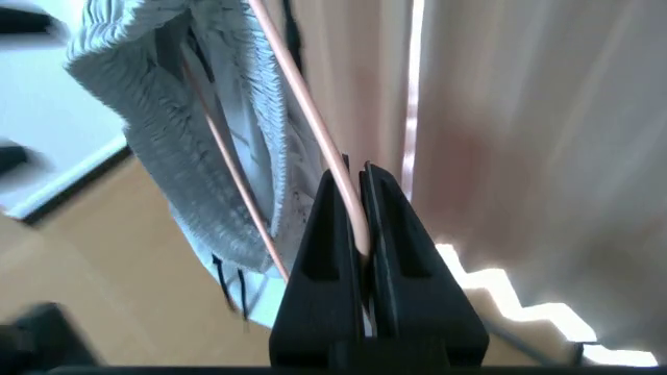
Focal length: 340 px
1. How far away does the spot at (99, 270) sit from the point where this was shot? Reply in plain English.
Estimated at 51.3 inches.
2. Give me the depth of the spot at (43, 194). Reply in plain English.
About 58.2 inches from the camera.
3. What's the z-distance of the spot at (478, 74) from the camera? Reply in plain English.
The depth is 23.4 inches.
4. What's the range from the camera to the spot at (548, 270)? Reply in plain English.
It's roughly 35.1 inches from the lens.
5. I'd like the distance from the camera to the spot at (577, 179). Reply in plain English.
Roughly 25.4 inches from the viewpoint.
